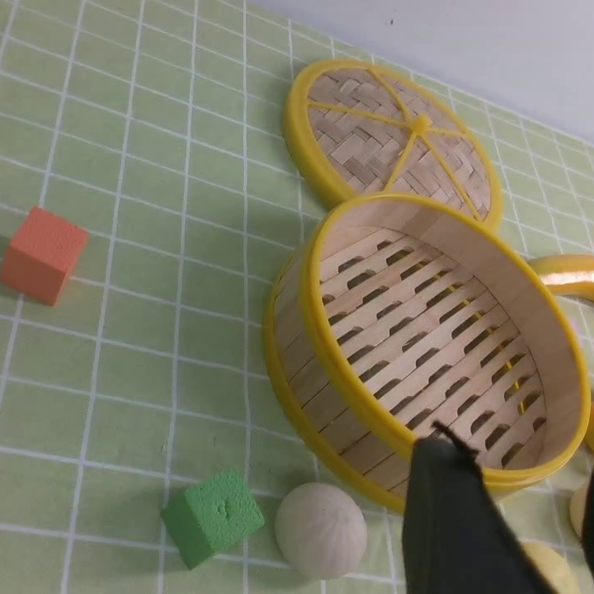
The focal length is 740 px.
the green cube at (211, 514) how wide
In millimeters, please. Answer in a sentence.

The real-world width of the green cube at (211, 514) is close to 47 millimeters.

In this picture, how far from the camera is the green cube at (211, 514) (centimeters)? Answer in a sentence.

From the viewpoint of this photo, the green cube at (211, 514) is 37.6 centimeters away.

